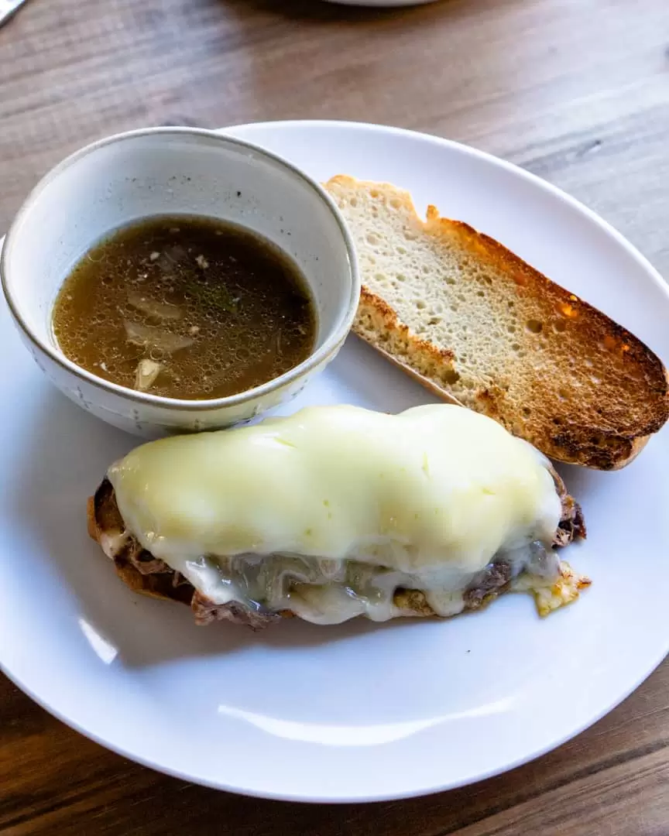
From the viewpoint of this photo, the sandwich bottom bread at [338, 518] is 0.43 m away.
